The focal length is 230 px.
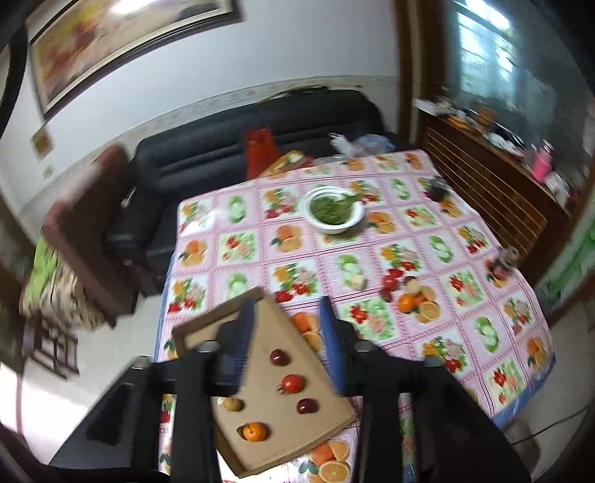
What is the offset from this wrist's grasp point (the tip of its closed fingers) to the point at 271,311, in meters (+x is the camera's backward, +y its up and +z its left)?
(-0.303, -0.098, 0.028)

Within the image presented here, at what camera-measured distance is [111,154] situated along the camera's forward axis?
122.3 centimetres

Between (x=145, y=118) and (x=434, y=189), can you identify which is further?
(x=145, y=118)

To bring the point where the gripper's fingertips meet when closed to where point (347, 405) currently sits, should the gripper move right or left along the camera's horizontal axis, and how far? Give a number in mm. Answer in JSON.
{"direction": "right", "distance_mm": 93}

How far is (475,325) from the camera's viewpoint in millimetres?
327

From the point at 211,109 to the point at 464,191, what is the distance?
1.771 meters

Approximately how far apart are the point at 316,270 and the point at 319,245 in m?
0.072

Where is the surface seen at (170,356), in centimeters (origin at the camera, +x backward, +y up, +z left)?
(-37.5, -22.5, 23.0)

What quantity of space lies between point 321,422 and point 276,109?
5.293ft

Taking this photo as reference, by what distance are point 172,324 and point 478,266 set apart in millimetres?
727

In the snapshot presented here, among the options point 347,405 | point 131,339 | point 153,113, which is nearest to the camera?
point 347,405

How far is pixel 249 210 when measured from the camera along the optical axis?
616 mm

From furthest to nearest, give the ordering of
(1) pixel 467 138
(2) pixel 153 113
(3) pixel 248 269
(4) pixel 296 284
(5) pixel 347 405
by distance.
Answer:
(2) pixel 153 113
(1) pixel 467 138
(3) pixel 248 269
(4) pixel 296 284
(5) pixel 347 405

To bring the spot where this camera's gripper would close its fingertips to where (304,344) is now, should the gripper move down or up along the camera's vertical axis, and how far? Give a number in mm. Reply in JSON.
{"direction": "down", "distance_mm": 132}

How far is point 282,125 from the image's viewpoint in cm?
137.6

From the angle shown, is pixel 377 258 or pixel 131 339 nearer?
pixel 377 258

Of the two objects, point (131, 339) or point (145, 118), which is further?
point (145, 118)

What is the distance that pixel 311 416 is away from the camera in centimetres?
28.5

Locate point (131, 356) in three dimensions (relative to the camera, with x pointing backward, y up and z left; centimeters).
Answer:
(-110.9, -73.4, 100.2)

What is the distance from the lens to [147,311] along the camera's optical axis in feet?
4.406

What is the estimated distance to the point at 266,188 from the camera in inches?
25.10

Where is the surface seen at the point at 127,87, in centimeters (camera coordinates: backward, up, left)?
(-110.3, 116.9, 118.6)

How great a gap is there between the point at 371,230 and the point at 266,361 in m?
0.389

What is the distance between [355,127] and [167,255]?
1472mm

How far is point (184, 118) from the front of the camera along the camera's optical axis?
4.670 ft

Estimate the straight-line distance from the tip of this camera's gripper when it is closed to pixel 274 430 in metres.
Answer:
0.296

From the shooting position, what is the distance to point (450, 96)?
1000mm
